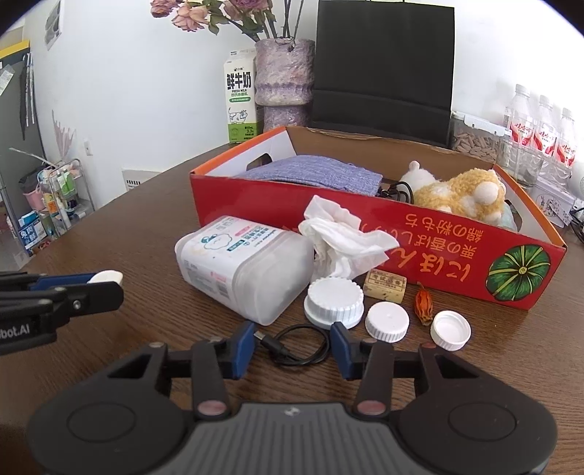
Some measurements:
depth of the spot at pixel <432, 92>
(Unit: centimeters)
Approximately 34.2 cm.
What is the depth value of the spot at pixel <330, 373>? (Unit: centimeters)
I'd estimate 15.1 cm.
Checking: how far is the spot at pixel <424, 448> from my camera right now? (Unit: centimeters)
Looks like 4.0 cm.
Report the depth value at the spot at pixel <378, 46>. (Unit: centimeters)
Its depth is about 33.9 cm.
